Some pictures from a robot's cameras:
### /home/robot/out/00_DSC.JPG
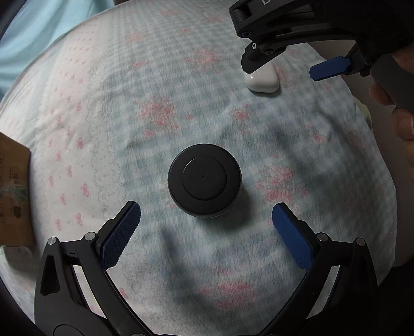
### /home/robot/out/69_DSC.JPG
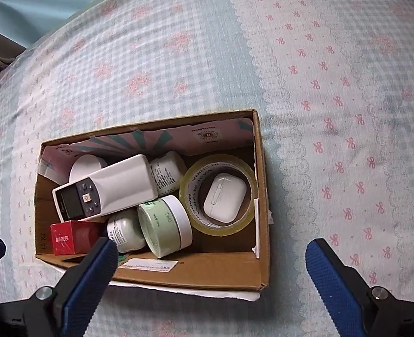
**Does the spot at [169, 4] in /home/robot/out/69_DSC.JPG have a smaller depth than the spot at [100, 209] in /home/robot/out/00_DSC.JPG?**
no

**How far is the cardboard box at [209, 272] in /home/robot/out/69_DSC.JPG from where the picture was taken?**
0.232 meters

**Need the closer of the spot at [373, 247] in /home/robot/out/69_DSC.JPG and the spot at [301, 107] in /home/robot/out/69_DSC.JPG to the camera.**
the spot at [373, 247] in /home/robot/out/69_DSC.JPG

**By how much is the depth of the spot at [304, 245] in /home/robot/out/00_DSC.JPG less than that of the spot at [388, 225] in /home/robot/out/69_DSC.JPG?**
0.186 meters

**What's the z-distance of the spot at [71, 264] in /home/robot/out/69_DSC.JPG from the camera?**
0.256 meters

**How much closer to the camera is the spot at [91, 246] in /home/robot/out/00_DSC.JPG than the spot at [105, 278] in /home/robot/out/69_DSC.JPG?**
0.040 meters

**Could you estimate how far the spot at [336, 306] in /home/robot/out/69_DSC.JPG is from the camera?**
0.078 meters

